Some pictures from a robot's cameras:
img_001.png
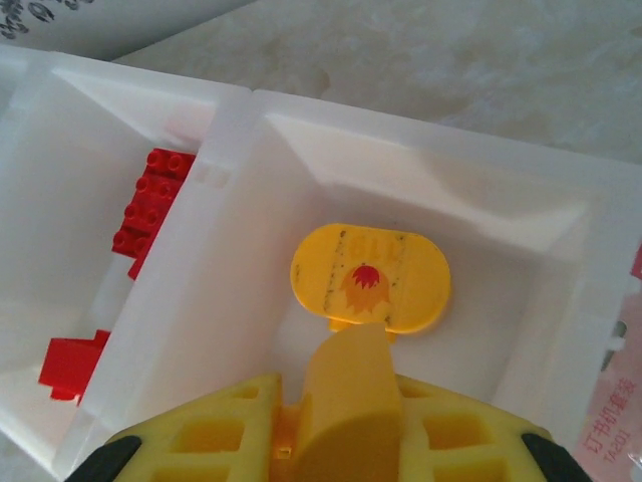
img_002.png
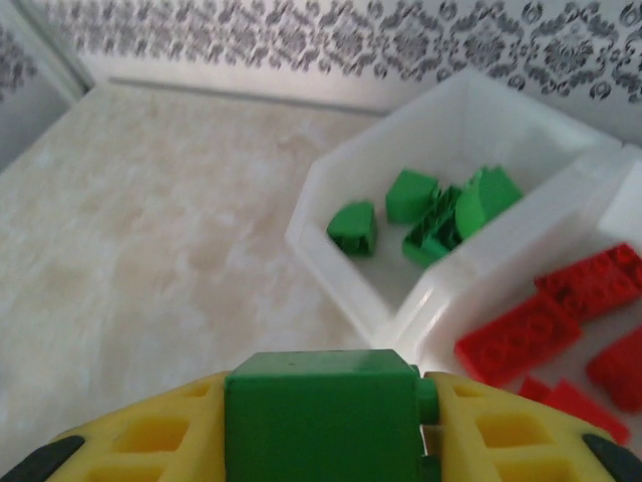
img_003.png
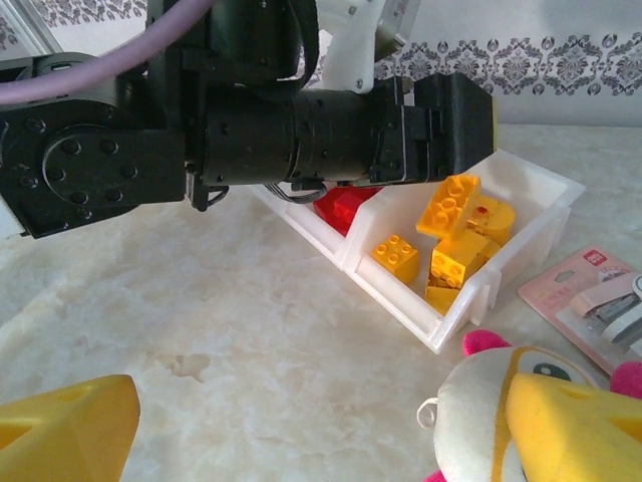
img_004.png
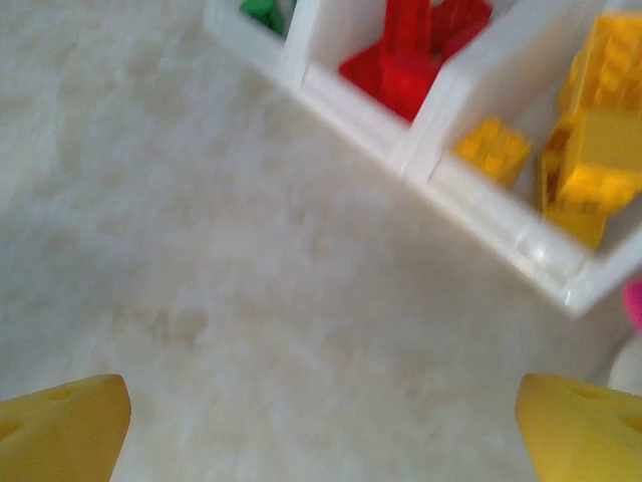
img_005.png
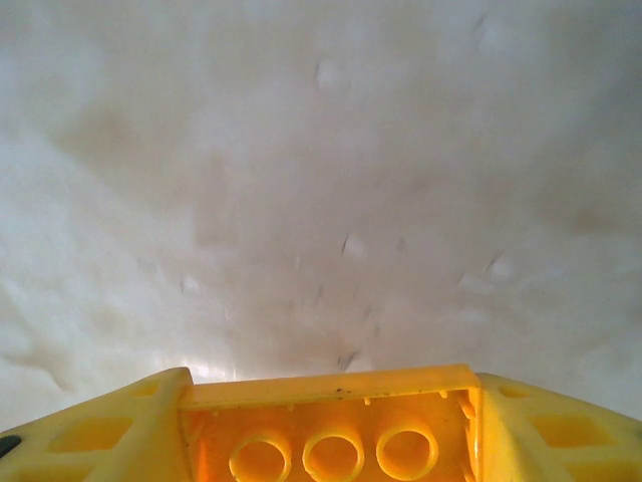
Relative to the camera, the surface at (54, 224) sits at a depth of 132 mm.
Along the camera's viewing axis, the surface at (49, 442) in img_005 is 67 mm out.
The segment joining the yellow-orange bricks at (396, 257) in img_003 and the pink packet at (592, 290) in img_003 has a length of 162 mm.
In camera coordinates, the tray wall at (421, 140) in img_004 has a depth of 229 mm.
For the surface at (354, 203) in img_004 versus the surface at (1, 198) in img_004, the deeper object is the surface at (1, 198) in img_004.
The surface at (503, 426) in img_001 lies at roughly 67 mm from the camera.
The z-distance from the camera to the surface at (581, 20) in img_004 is 239 mm.
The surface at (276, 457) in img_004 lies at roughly 219 mm from the camera.
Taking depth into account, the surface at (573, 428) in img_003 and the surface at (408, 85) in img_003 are 200 mm apart.
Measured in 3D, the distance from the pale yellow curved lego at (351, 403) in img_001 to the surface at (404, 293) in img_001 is 87 mm.
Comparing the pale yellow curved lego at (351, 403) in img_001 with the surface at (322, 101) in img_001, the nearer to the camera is the pale yellow curved lego at (351, 403) in img_001.
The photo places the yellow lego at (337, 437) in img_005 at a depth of 84 mm.
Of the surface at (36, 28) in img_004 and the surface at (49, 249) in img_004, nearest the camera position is the surface at (49, 249) in img_004.
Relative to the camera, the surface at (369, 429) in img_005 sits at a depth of 84 mm.
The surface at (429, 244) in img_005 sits 125 mm from the camera.
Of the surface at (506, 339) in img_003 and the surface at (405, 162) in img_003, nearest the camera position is the surface at (405, 162) in img_003.
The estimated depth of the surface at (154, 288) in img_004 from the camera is 279 mm.
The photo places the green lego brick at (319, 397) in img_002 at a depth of 77 mm.
